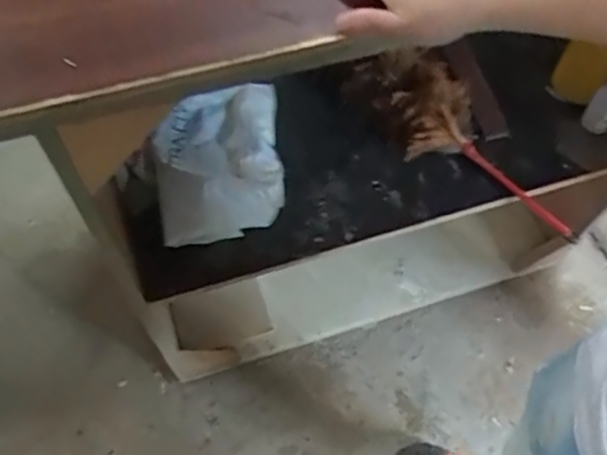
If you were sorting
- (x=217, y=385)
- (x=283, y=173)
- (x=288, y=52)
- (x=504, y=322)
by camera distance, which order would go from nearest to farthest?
1. (x=288, y=52)
2. (x=283, y=173)
3. (x=217, y=385)
4. (x=504, y=322)

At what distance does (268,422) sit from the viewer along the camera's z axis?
1.203 meters

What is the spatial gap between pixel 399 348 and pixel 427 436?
188 millimetres

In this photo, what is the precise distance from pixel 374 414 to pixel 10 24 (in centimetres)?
98.8

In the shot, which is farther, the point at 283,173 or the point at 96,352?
the point at 96,352

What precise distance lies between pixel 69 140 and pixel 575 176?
0.815 metres

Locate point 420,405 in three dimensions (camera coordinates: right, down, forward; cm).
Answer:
(24.5, 37.3, 123.7)

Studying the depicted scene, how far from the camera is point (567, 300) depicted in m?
1.365

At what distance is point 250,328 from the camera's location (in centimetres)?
125.8

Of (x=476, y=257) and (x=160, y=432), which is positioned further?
(x=476, y=257)

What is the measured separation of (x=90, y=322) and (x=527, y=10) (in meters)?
1.176

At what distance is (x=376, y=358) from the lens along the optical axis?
4.178ft

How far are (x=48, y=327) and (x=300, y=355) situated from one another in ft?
1.880

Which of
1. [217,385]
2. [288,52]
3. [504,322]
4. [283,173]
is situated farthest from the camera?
[504,322]

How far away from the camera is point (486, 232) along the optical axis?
53.88 inches

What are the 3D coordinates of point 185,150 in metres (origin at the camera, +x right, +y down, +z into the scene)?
(-0.184, -0.119, 0.914)

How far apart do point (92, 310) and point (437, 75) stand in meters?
0.922

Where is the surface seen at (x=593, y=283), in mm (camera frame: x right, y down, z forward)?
(677, 130, 1375)

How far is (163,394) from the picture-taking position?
123.2 centimetres

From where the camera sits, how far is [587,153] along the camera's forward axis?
3.305ft

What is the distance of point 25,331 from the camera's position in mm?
1307

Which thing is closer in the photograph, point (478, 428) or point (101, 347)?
point (478, 428)

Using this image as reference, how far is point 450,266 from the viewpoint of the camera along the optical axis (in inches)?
53.06
